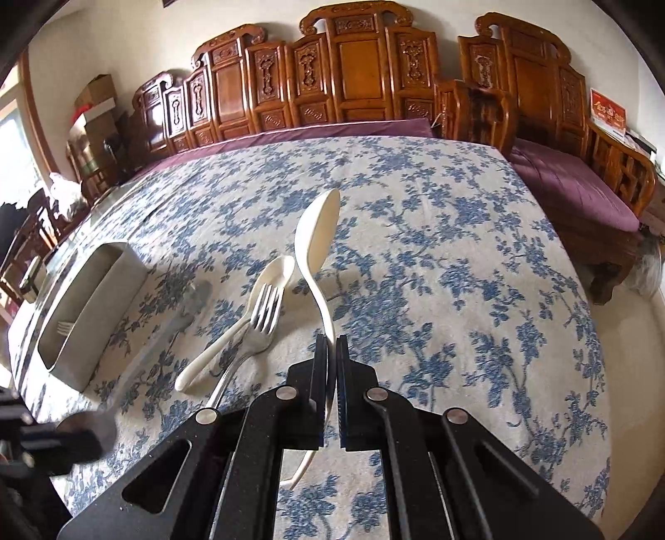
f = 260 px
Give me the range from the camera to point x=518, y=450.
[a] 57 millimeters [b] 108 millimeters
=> b
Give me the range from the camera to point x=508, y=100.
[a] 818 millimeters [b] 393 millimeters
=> b
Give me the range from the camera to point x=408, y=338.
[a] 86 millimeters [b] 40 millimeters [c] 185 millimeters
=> c
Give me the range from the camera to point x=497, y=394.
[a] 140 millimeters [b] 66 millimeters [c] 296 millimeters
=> a
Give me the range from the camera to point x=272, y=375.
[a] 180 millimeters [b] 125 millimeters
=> a
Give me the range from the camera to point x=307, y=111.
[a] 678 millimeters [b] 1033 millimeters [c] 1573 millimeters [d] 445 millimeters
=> b
